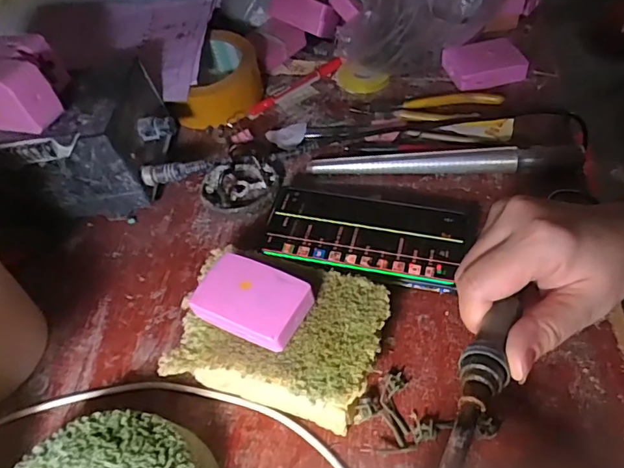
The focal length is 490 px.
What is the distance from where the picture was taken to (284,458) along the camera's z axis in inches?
11.96

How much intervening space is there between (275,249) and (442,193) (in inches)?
6.40

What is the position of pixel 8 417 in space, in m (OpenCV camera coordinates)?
(-0.195, 0.120, 0.346)

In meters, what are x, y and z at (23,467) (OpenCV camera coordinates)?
(-0.152, 0.125, 0.282)

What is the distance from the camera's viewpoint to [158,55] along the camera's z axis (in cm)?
51.3

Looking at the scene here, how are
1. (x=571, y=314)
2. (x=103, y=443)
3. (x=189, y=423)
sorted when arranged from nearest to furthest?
(x=571, y=314), (x=103, y=443), (x=189, y=423)

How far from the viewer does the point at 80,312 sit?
396 millimetres

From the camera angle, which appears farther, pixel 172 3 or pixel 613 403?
pixel 172 3

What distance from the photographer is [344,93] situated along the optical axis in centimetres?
53.8

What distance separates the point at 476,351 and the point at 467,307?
0.03 meters

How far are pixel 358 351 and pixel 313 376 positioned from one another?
3.1cm

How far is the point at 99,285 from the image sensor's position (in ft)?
1.35

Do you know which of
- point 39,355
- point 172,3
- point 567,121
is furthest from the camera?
point 172,3

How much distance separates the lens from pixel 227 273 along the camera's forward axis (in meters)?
0.32

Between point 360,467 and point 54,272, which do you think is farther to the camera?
point 54,272

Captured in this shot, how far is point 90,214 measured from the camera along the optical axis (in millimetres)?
451

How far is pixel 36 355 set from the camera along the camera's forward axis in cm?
37.1

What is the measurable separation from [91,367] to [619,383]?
1.184 ft

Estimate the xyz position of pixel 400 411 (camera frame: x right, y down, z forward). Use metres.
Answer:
(0.057, 0.115, 0.312)

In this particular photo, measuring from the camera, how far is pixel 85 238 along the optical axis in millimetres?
446

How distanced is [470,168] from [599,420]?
235 mm

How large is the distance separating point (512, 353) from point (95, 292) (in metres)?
0.32

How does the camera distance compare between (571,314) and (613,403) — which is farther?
(613,403)
